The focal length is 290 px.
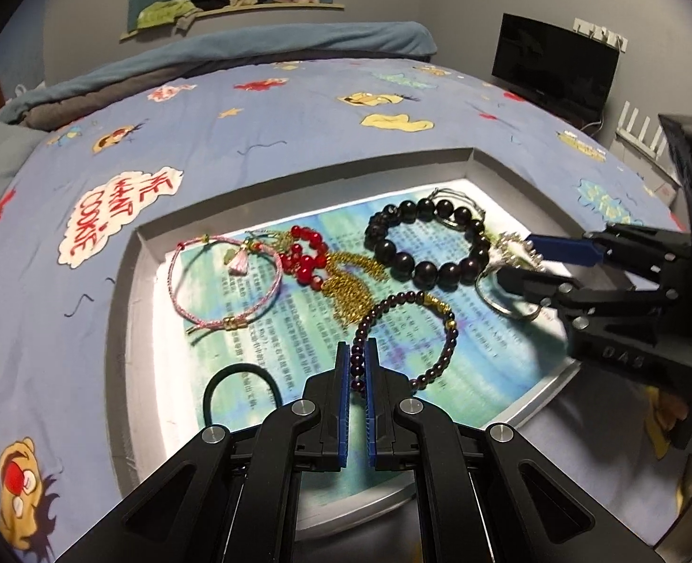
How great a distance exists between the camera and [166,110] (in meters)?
0.439

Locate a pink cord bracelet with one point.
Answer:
[226, 278]

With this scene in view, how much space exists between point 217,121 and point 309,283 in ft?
1.187

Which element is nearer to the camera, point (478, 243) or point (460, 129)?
point (478, 243)

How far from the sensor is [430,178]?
238mm

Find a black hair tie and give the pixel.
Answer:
[240, 383]

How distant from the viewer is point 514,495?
0.132 ft

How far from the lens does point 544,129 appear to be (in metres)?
0.453

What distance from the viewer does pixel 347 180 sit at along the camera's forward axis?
0.690 feet

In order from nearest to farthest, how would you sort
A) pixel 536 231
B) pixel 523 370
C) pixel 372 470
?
pixel 372 470, pixel 523 370, pixel 536 231

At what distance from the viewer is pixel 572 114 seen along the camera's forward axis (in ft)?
3.003

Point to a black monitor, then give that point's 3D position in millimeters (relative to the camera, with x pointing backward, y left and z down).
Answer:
(554,67), at (-867, -1023, -1068)

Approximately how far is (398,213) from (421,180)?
2.21 inches

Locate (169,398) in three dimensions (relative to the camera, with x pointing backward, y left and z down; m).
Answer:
(-0.120, 0.091, 0.060)

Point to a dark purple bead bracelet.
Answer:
(433,369)

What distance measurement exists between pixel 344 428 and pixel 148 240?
183 mm

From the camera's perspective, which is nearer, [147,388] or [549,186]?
[147,388]

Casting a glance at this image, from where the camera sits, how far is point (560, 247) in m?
0.152

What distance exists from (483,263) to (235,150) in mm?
282

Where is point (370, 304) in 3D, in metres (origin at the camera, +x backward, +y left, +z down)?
(-0.162, -0.014, 0.013)

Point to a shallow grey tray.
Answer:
(121, 325)

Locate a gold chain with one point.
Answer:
(347, 296)

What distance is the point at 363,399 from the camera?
12.5 centimetres
